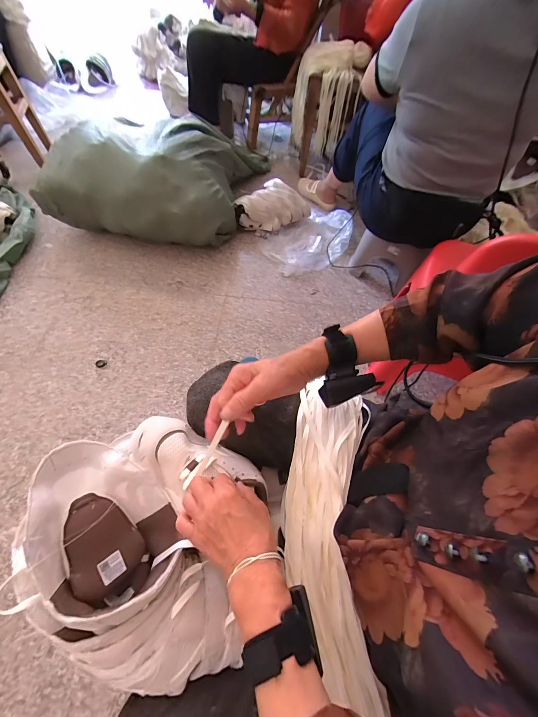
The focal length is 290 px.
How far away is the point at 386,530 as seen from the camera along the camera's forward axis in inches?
11.58

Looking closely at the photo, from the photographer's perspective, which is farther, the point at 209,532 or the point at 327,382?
the point at 327,382

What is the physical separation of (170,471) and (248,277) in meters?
0.91

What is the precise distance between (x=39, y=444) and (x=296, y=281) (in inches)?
39.56

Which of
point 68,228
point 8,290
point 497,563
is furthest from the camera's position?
point 68,228

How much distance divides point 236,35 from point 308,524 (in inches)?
85.62

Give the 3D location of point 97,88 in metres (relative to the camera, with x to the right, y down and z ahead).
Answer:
(-1.189, -1.870, 1.999)

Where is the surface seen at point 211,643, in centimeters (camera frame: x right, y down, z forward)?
(-6.5, 32.5, 32.9)

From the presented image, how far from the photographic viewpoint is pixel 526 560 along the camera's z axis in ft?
0.56

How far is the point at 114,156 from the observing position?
0.95 metres

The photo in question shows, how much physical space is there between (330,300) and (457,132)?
58.1 centimetres

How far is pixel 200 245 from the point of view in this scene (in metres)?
1.22

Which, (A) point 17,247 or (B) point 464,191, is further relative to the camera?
(A) point 17,247

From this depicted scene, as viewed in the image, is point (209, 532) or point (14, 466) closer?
point (209, 532)

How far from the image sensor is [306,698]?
0.21m

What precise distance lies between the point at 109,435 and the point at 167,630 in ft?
2.10

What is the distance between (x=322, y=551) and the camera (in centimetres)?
35.0

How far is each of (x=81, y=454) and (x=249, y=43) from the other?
2065mm

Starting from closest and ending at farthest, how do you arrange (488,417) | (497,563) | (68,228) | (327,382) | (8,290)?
(497,563) → (488,417) → (327,382) → (8,290) → (68,228)

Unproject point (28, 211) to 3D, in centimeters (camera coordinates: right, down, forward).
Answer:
(-102.1, -62.6, 122.7)

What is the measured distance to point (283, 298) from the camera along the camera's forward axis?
3.682ft

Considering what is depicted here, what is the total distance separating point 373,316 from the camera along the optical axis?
0.36 metres

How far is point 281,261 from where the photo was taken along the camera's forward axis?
3.941 feet
